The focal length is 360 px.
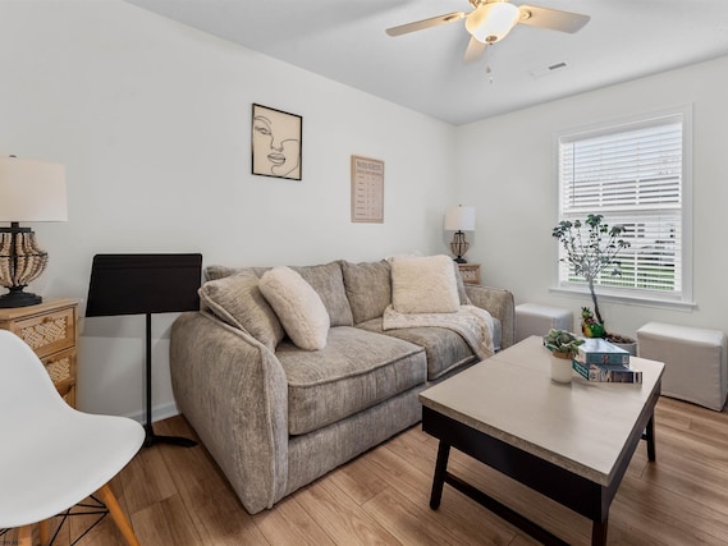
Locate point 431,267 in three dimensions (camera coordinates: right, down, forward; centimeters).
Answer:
(55, -4, 284)

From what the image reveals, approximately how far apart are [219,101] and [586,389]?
8.51 ft

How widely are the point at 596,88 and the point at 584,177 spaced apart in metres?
0.73

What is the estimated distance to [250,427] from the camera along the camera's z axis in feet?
4.54

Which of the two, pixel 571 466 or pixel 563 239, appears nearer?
pixel 571 466

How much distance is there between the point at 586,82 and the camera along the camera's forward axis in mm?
2864

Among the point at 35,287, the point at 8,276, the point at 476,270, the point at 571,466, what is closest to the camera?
the point at 571,466

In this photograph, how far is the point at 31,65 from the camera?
178 cm

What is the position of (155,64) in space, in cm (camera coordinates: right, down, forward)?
(-119, -120, 211)

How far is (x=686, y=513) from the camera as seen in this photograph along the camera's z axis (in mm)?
1392

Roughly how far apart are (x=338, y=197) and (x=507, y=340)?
5.91ft

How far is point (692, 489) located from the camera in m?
1.52

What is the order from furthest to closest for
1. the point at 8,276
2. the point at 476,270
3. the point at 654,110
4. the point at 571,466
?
the point at 476,270, the point at 654,110, the point at 8,276, the point at 571,466

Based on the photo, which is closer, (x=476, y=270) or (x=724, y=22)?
(x=724, y=22)

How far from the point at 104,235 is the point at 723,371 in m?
3.84

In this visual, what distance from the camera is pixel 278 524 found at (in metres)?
1.40

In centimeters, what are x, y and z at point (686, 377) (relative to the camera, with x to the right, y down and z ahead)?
(214, 70, 230)

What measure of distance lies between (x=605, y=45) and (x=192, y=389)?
10.6ft

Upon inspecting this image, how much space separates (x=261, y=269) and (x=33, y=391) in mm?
1281

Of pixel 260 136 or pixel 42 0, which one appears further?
pixel 260 136

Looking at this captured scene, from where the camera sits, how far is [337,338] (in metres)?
2.14

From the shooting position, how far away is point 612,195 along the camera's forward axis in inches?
119

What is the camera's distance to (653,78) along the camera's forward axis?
2.72 metres
